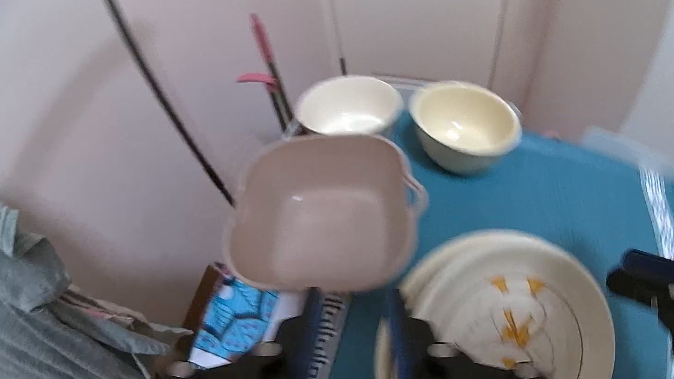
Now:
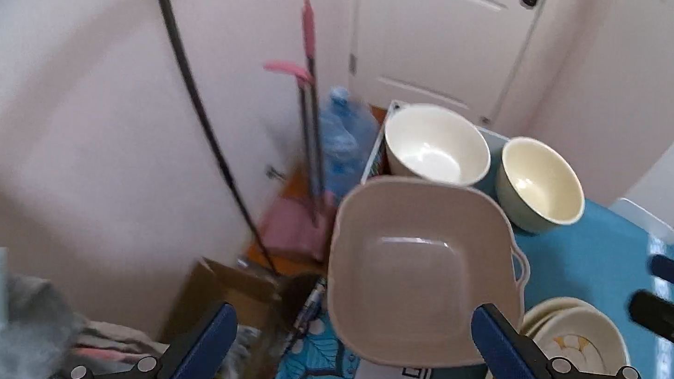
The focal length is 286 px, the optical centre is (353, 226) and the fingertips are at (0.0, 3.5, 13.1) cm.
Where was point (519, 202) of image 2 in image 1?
[432, 142]
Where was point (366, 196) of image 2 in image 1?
[269, 157]
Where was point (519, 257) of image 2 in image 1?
[414, 187]
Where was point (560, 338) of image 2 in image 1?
[501, 280]
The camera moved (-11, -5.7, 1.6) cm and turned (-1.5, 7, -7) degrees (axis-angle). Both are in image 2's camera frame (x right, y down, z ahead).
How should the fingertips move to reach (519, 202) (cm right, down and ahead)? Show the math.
In image 1: (432, 142)
Lens distortion: too large to triangulate
Estimated depth ≈ 24.8 cm
Right of the camera ≈ 16.3 cm
Down from the camera ≈ -2.3 cm
Offset = (right, down, depth) − fingertips = (16.3, -2.3, 24.8) − (0.0, 3.5, 13.1) = (16.3, -5.8, 11.7) cm
Between the fingers? no
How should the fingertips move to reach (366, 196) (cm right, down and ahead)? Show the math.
In image 1: (269, 157)
Lens distortion: small
Without the rotation = (269, 157) rotated by (1.5, -7, 7) degrees = (239, 133)
Disparity in x = 239 − 366 = -127 px
Pixels from centre = 239 − 353 = -114 px
Depth = (focal length × move right − pixels from centre × move ahead) ÷ disparity = (286 × (-11) − (-114) × 1.6) ÷ (-127) = (-3146 − (-182.4)) ÷ (-127) = -2963.6 ÷ (-127) = 23.3 cm
Right of the camera = (x − centre x) × depth ÷ focal length = (366 − 353) × 23.3 ÷ 286 = 1.1 cm
Down from the camera = (y − centre y) × depth ÷ focal length = (196 − 226) × 23.3 ÷ 286 = -2.4 cm
Offset = (right, down, depth) − fingertips = (1.1, -2.4, 23.3) − (0.0, 3.5, 13.1) = (1.1, -5.9, 10.2) cm
Between the fingers? no
